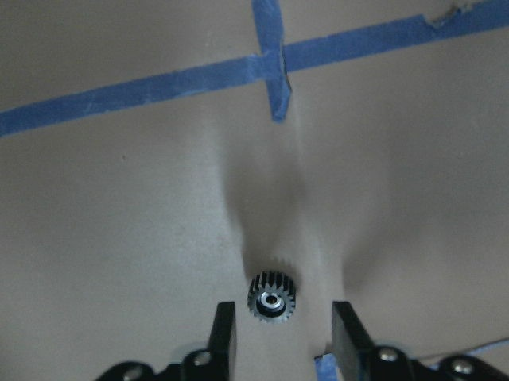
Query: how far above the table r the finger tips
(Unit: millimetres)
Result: 16
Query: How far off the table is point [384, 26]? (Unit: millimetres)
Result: 0
